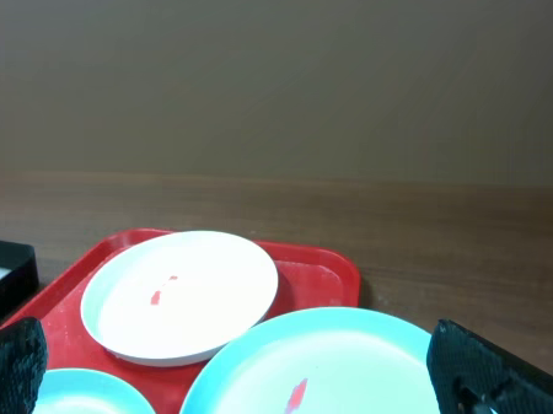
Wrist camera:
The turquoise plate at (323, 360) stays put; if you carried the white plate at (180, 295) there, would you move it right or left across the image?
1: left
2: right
2
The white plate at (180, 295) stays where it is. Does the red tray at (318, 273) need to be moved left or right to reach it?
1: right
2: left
2
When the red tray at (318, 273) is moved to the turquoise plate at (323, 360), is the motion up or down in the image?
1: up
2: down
2
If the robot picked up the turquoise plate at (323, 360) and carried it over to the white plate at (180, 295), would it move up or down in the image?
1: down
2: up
2
